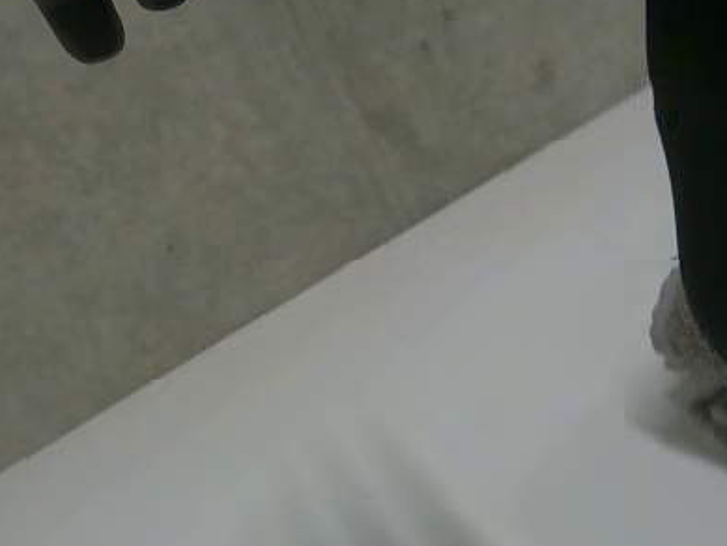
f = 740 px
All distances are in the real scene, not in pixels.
distance from point 544,432 to point 12,264: 48 cm
point 12,264 vs point 544,432 closest: Point 544,432
line length point 456,133 to point 537,40: 13 cm
depth reading for point 456,133: 74 cm
point 350,12 depth: 68 cm
closer: point 389,315 or point 537,40: Point 389,315
point 404,189 depth estimate: 73 cm
point 350,12 distance from point 389,315: 30 cm
